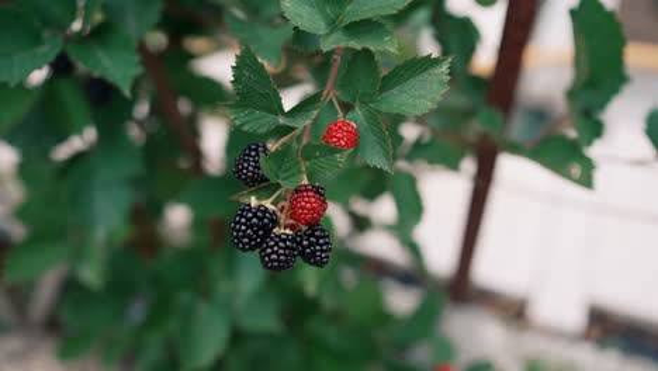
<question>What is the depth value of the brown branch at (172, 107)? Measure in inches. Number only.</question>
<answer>25.1</answer>
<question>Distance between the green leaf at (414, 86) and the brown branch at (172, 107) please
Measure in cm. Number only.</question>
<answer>29.3</answer>
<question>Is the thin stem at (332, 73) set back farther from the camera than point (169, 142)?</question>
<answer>No.</answer>
